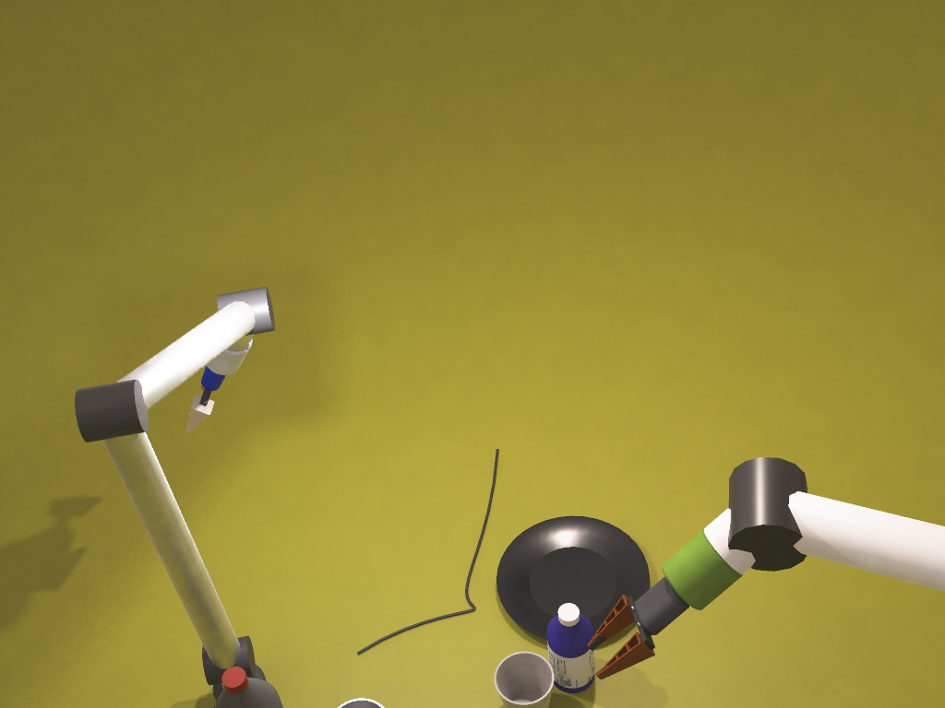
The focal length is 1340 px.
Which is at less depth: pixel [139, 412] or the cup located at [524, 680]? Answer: pixel [139, 412]
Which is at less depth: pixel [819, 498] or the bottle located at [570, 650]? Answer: pixel [819, 498]
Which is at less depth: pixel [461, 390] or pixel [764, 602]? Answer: pixel [764, 602]
